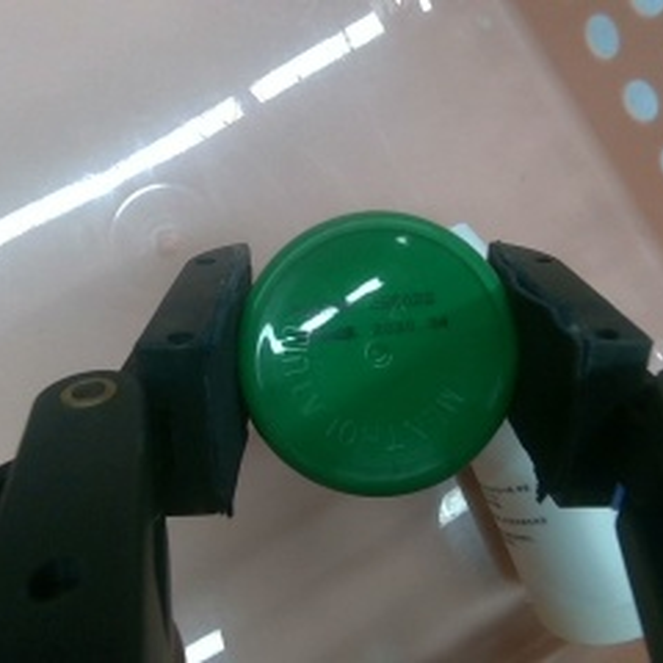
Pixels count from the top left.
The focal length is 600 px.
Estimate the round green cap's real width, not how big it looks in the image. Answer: 4.2 centimeters
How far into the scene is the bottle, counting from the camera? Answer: 10.6 centimeters
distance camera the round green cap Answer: 8.9 centimeters
